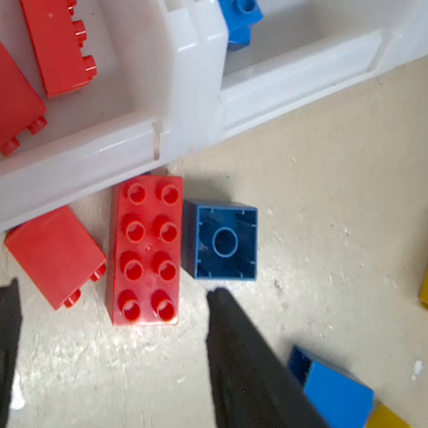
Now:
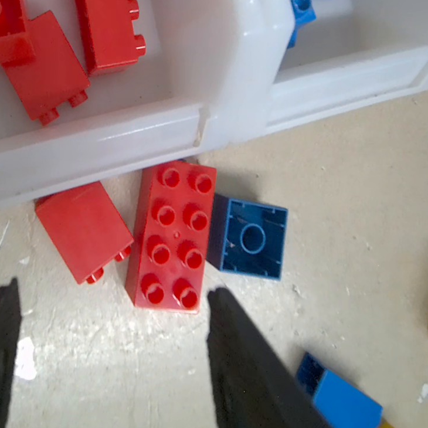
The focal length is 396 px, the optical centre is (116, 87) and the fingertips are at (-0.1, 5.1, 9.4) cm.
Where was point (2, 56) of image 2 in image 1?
out of view
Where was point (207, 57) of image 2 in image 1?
[153, 72]
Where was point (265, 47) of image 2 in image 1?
[204, 59]
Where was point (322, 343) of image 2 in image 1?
[309, 334]
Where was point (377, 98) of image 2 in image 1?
[336, 86]
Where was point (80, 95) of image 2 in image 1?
[38, 121]
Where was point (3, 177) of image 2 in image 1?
out of view
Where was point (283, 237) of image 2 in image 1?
[256, 236]
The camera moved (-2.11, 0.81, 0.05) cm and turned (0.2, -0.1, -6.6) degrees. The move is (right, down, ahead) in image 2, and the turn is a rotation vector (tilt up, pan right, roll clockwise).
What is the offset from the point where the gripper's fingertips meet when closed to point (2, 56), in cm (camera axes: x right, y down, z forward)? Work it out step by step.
Same point in image 1: out of view, so can't triangulate
Estimated depth ≈ 16.5 cm
Right of the camera = (x - centre x) · depth / focal length = (2 - 116) · 16.5 / 396 = -4.8 cm
Down from the camera = (y - centre y) · depth / focal length = (56 - 87) · 16.5 / 396 = -1.3 cm
Offset = (right, down, depth) - fingertips = (-4.8, -1.3, 16.5) - (-0.1, 5.1, 9.4) = (-4.7, -6.4, 7.1) cm
If I closed now, would that point be between the fingertips? no
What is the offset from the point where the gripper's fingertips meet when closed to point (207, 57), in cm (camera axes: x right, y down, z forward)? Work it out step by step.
Same point in image 1: (153, 72)
Lens distortion: small
Without the rotation = (153, 72) rotated by (-0.2, 0.1, 6.6) degrees = (155, 78)
Shift in x = 155 - 207 = -52 px
Pixels from centre = 155 - 116 = 39 px
Depth = (focal length · move right - pixels from centre · move ahead) / shift = (396 · (-2.11) - 39 · 0.05) / (-52) = (-835.56 - 1.95) / (-52) = -837.51 / (-52) = 16.1 cm
Right of the camera = (x - centre x) · depth / focal length = (207 - 116) · 16.1 / 396 = 3.7 cm
Down from the camera = (y - centre y) · depth / focal length = (57 - 87) · 16.1 / 396 = -1.2 cm
Offset = (right, down, depth) - fingertips = (3.7, -1.2, 16.1) - (-0.1, 5.1, 9.4) = (3.8, -6.3, 6.7) cm
If I closed now, would that point be between the fingertips? no
